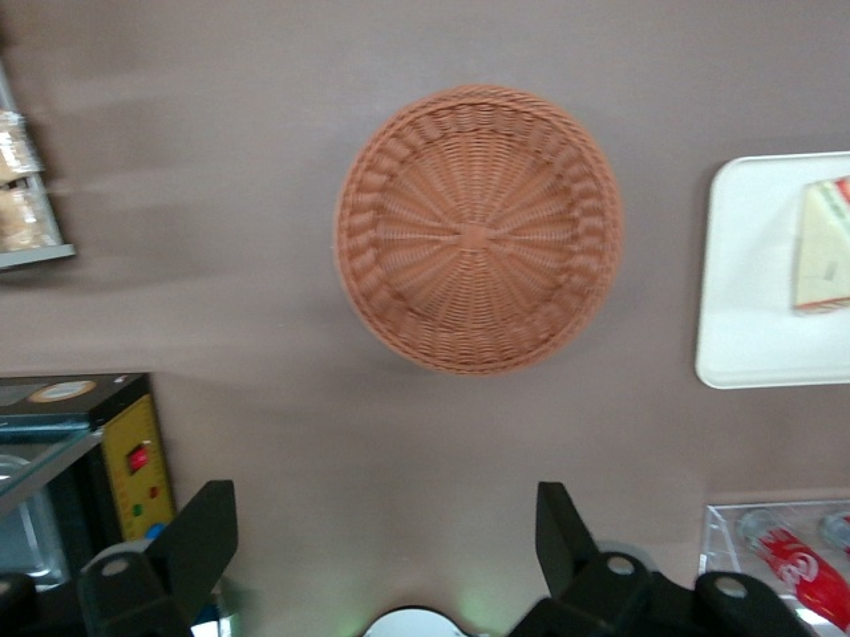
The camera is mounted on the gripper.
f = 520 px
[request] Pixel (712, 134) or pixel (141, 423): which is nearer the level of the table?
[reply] pixel (712, 134)
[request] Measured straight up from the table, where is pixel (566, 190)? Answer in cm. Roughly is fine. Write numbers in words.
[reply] two centimetres
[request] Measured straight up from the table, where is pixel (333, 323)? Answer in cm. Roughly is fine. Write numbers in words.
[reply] zero centimetres
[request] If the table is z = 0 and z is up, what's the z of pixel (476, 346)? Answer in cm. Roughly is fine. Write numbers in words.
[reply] three centimetres
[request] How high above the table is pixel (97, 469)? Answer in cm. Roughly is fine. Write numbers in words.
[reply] twelve centimetres
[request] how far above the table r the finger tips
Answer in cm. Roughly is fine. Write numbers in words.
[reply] forty-four centimetres
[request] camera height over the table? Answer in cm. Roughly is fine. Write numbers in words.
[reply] fifty-nine centimetres
